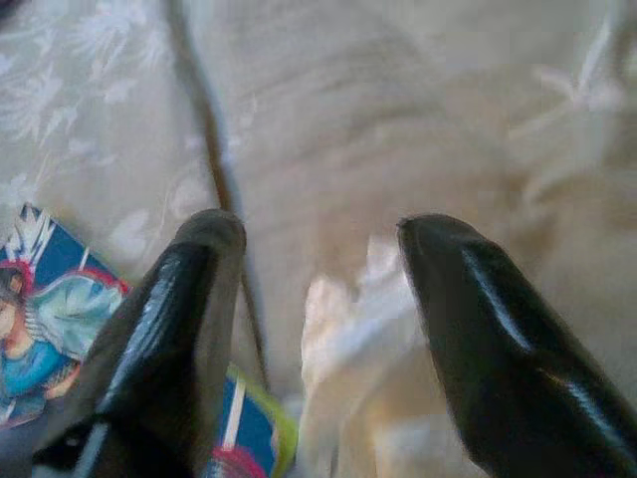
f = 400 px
Point (175, 57) vs point (505, 39): how much deeper into the scene is the first? Reply in plain English.
Point (175, 57) is farther by 5.4 cm.

Point (59, 17) vs point (7, 306): how much deeper into the scene is the first? Reply in plain English.
Point (59, 17) is farther by 19.2 cm.

Point (185, 59) vs point (599, 36): how much deeper into the scene is the first? Reply in plain English.
Point (185, 59) is farther by 6.6 cm.

I'm wondering how far point (328, 48) is from point (175, 57). Reply in plain English.
I get 11.5 cm.

